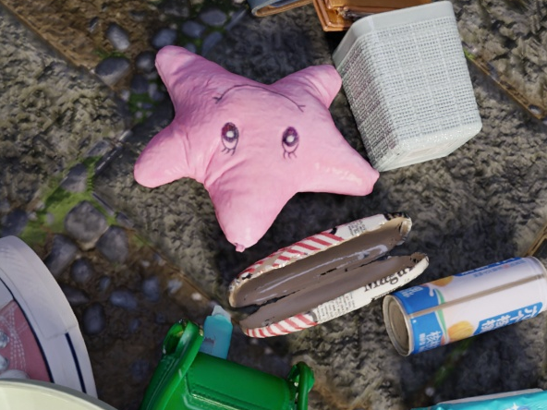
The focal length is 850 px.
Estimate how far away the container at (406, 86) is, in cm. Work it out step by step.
Edge pixels: (387, 11), (425, 161)
Physical span: about 13.0 cm
Span in the image = sqrt((425 - 387)^2 + (161 - 11)^2) = 155 px
Depth = focal length * physical span / span in the image = 850 * 13.0 / 155 = 71.3 cm
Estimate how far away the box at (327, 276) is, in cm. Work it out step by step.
Edge pixels: (228, 303), (412, 226)
Physical span: about 15.9 cm
Span in the image = sqrt((412 - 228)^2 + (303 - 226)^2) = 199 px
Depth = focal length * physical span / span in the image = 850 * 15.9 / 199 = 67.9 cm
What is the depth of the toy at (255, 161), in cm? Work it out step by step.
Edge pixels: (133, 173), (378, 173)
Physical span: about 19.6 cm
Span in the image = 378 - 133 = 245 px
Depth = focal length * physical span / span in the image = 850 * 19.6 / 245 = 68.0 cm
